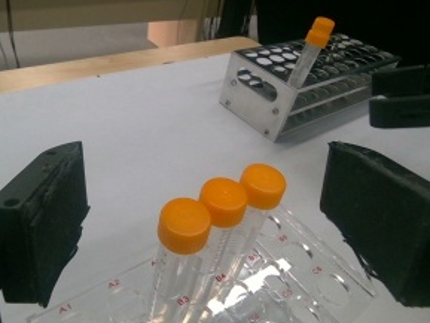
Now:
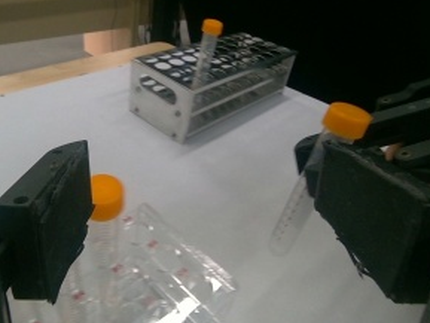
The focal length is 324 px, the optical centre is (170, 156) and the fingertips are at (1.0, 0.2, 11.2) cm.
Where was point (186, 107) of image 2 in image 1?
[286, 106]
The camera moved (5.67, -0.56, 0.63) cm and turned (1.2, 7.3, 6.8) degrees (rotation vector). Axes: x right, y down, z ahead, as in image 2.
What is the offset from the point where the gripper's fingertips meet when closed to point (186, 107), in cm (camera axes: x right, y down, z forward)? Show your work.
In image 1: (286, 106)
Lens distortion: small
Without the rotation = (286, 106) rotated by (-1.2, -7.3, -6.8) degrees = (235, 104)
Shift in x = 235 − 186 = 49 px
Pixels from centre = 235 − 170 = 65 px
Depth = (focal length × move right − pixels from centre × move ahead) ÷ shift = (324 × 5.67 − 65 × 0.63) ÷ 49 = (1837.08 − 40.95) ÷ 49 = 1796.13 ÷ 49 = 36.7 cm
Right of the camera = (x − centre x) × depth ÷ focal length = (186 − 170) × 36.7 ÷ 324 = 1.8 cm
Down from the camera = (y − centre y) × depth ÷ focal length = (107 − 156) × 36.7 ÷ 324 = -5.6 cm
From the fingertips = (right, down, depth) − fingertips = (1.8, -5.6, 36.7) − (1.0, 0.2, 11.2) = (0.8, -5.8, 25.5) cm
Would closing now pinch that exact spot? no
